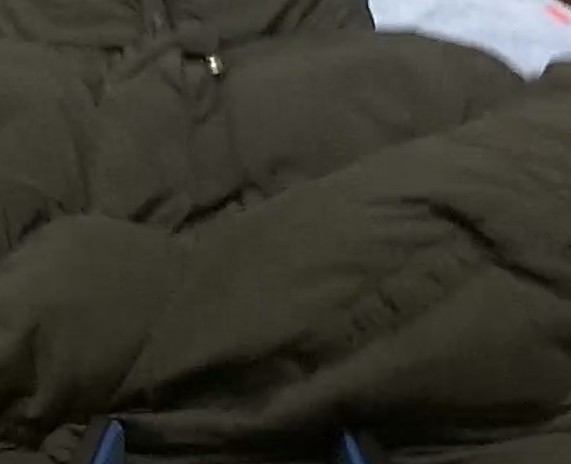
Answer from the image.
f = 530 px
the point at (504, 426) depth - 108 mm.
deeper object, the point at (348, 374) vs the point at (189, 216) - The point at (189, 216).
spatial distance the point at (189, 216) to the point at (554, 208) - 124 mm.
